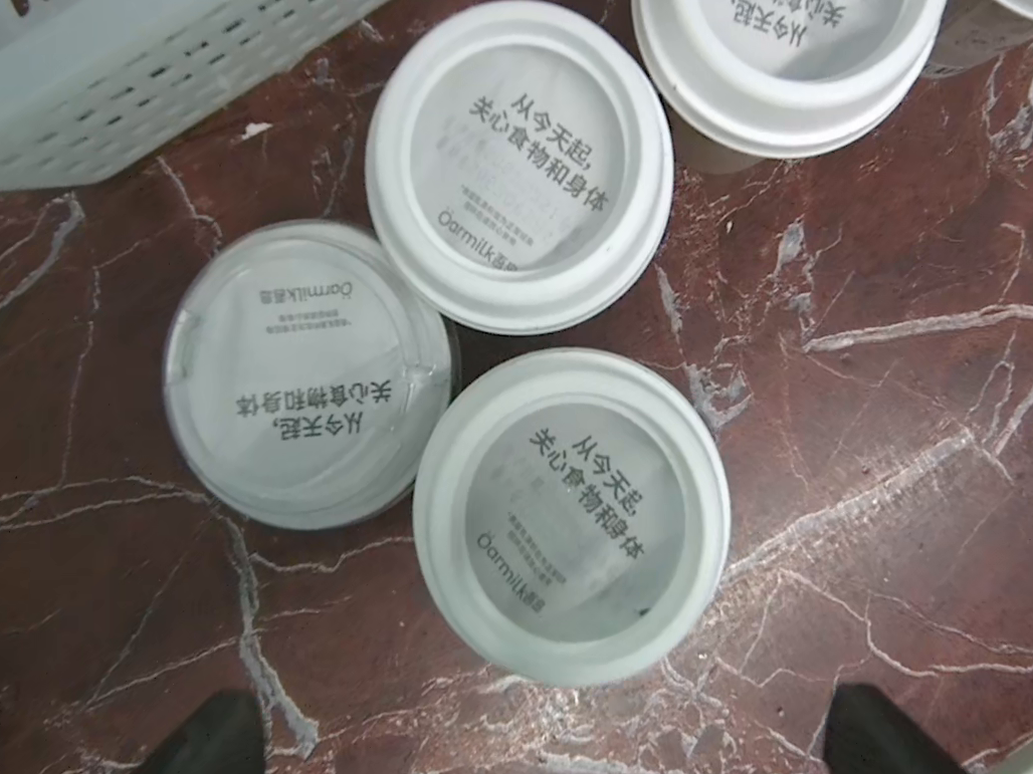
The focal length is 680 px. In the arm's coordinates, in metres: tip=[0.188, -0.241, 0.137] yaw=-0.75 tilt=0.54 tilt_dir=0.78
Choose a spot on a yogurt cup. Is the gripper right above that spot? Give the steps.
Yogurt cup: pixel (574, 500)
Spot straight below the gripper: (535, 587)
Offset right in the picture ~ 0.009 m
Offset up in the picture ~ 0.018 m
Picture right, in the arm's axes = (cos(yaw), sin(yaw)) = (cos(-0.75), sin(-0.75)) = (0.732, -0.682)
Picture up, in the arm's axes = (-sin(yaw), cos(yaw)) = (0.682, 0.732)
Move = offset right * picture right + offset up * picture up = 0.009 * (0.732, -0.682) + 0.018 * (0.682, 0.732) = (0.019, 0.007) m
Goal = tip + move = (0.188, -0.241) + (0.019, 0.007) = (0.207, -0.234) m
Distance to move = sqrt(0.019**2 + 0.007**2) = 0.02025 m
Lined up (within 0.02 m)? 0.02025 >= 0.02, so no
